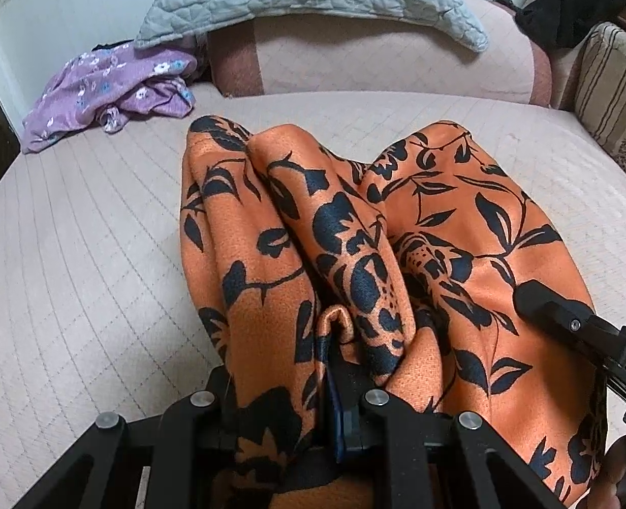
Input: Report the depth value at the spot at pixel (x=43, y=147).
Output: about 43.4 centimetres
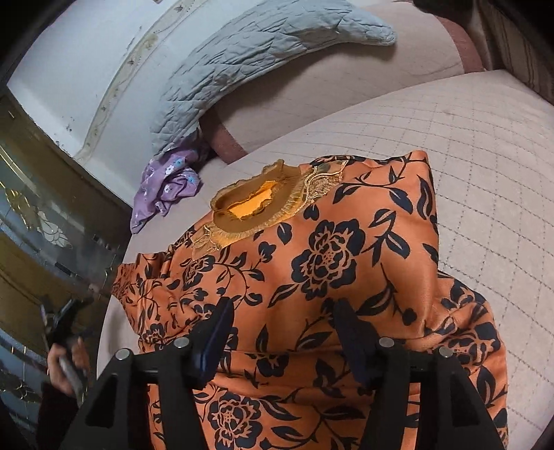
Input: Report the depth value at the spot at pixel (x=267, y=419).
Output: about 13.7 centimetres
